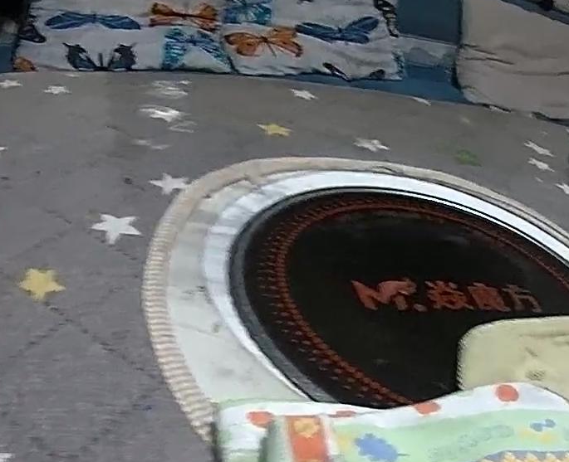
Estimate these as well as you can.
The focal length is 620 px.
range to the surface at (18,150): 15.6 in
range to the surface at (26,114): 17.9 in
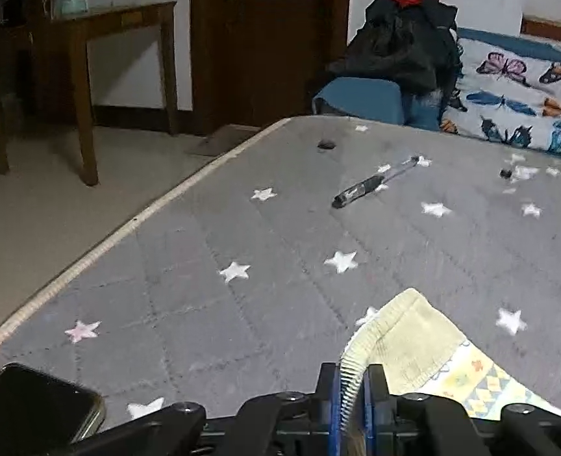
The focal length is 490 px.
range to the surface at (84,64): 77.1 in
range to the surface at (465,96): 68.5 in
